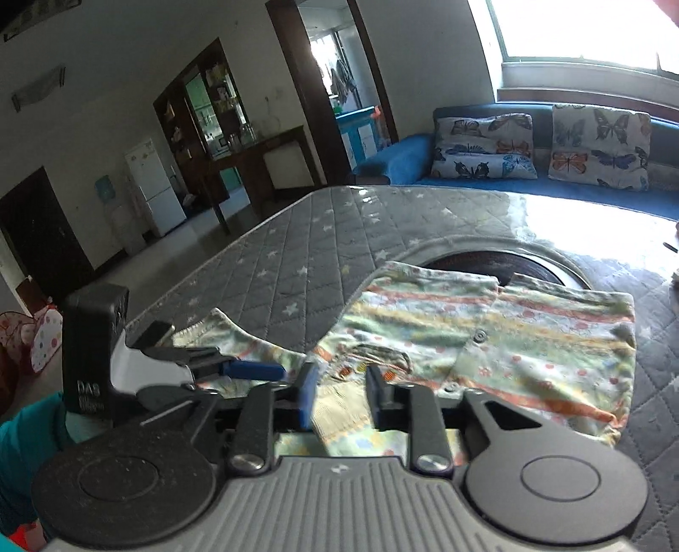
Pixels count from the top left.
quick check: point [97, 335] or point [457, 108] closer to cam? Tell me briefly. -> Looks like point [97, 335].
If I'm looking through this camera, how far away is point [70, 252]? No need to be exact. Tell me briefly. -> 3.4 metres from the camera.
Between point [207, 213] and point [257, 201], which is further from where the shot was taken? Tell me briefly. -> Probably point [207, 213].
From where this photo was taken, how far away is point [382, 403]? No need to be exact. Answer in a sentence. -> I'd estimate 0.1 metres.
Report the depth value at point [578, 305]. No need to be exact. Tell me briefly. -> 0.3 metres or so.
